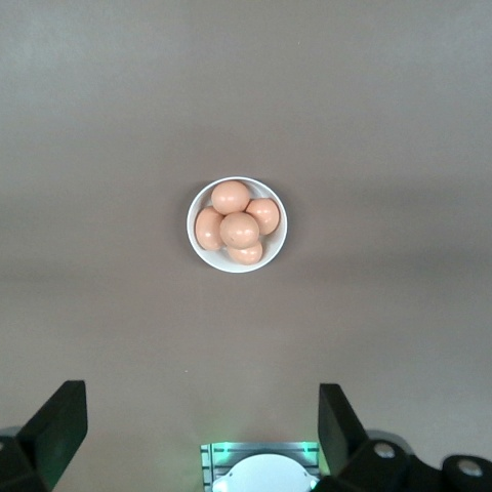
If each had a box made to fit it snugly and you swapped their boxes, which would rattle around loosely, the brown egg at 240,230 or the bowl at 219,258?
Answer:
the brown egg
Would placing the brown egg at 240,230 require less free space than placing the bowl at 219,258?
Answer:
yes
